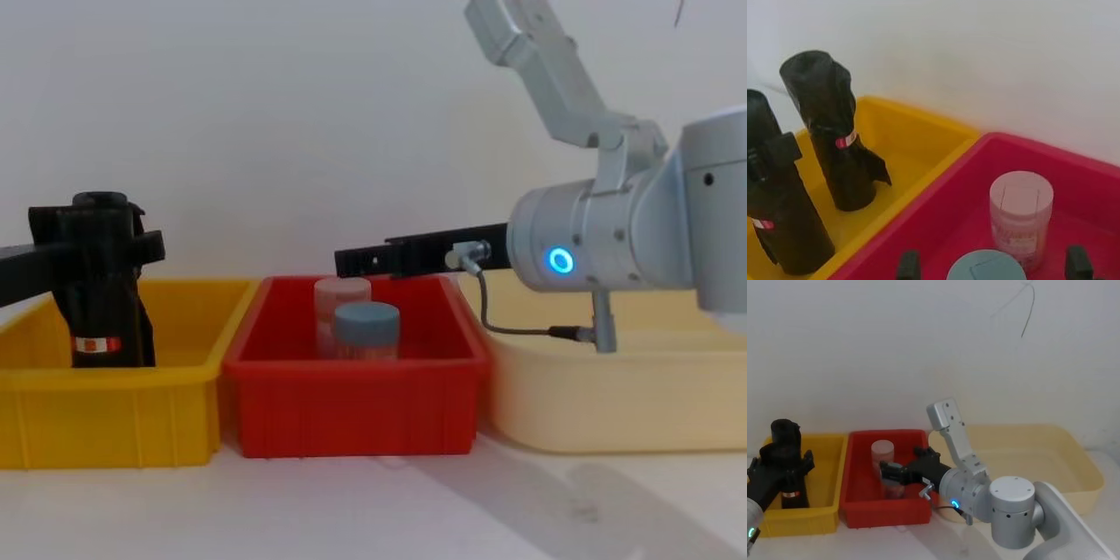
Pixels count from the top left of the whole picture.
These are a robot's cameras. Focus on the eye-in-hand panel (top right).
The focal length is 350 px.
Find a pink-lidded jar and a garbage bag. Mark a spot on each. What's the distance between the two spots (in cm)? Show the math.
Pink-lidded jar: pixel (1022, 203), depth ≈ 26.3 cm
Garbage bag: pixel (778, 209), depth ≈ 25.9 cm
Gap in the image plane ≈ 18.3 cm
Depth gap = 26.3 − 25.9 = 0.4 cm
Distance = √(gap in the image plane² + depth gap²) = √(18.3² + 0.4²) = 18.3 cm
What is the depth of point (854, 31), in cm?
40.7
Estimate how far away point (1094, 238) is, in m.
0.331
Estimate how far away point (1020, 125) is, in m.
0.352
